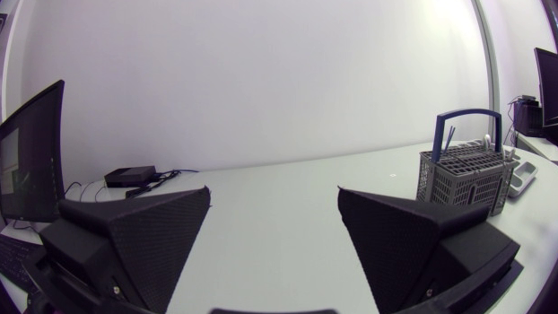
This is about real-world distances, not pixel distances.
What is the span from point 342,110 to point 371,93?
0.155 metres

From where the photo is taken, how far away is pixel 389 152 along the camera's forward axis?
756mm

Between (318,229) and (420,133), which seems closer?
(318,229)

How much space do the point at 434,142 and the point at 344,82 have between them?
0.524 m

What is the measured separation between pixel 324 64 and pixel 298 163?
1.318 feet

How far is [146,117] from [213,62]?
37.9cm

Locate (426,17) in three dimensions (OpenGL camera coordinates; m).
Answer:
(0.771, 0.688, -0.645)

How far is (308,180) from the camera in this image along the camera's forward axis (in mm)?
614

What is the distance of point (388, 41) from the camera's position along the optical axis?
69.0 cm

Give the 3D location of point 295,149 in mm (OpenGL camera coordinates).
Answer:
(66, 30, -805)

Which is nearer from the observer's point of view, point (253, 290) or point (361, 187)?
point (253, 290)

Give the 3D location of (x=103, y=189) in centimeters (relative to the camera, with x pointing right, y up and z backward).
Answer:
(-76.1, -16.4, -63.6)

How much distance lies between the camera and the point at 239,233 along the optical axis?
0.392 meters

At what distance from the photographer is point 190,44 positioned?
665 mm

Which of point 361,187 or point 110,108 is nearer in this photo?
point 361,187

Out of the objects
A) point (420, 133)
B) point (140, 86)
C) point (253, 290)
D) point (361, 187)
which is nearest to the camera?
point (253, 290)

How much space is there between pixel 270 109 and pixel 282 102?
0.052 m

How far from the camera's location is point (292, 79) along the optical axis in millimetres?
728

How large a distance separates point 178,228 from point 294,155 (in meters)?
0.750

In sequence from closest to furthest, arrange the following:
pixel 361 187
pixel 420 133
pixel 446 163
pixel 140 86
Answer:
pixel 446 163
pixel 361 187
pixel 140 86
pixel 420 133

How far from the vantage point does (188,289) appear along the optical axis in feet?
0.797

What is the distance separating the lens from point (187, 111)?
74.2cm

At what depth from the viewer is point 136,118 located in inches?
28.96
